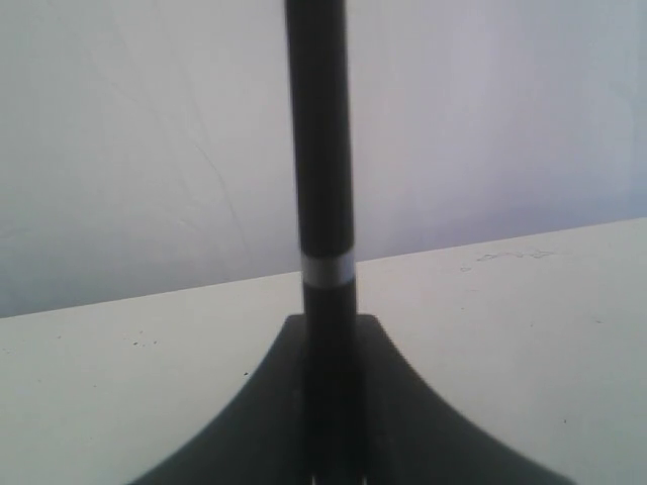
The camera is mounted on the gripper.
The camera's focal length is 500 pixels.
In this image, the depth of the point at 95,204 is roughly 589 millimetres.
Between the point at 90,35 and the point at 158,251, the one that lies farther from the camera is the point at 158,251.
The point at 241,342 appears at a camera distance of 463 millimetres.
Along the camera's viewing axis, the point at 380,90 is 516 millimetres out.
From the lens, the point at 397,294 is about 485 millimetres away.
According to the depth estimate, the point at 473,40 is 492 millimetres from the camera.
